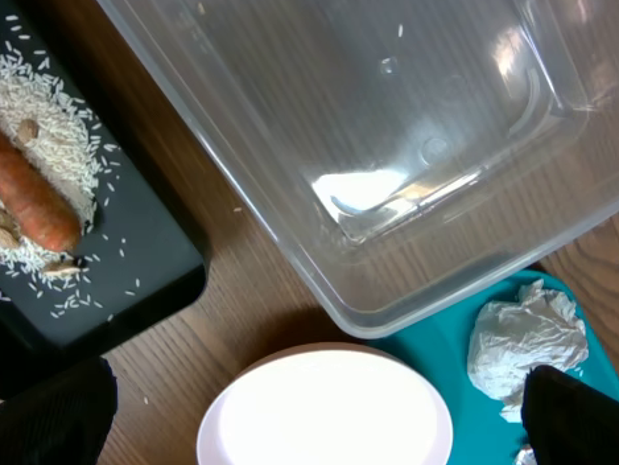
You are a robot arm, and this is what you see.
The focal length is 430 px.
If this photo were flipped horizontally, which side would the teal tray at (429, 345) be on, left or right?
Answer:
Left.
If the picture stays fixed, which way must the frame move to put the orange carrot-like stick at (38, 208) in the centre, right or left?
Answer:
Left.
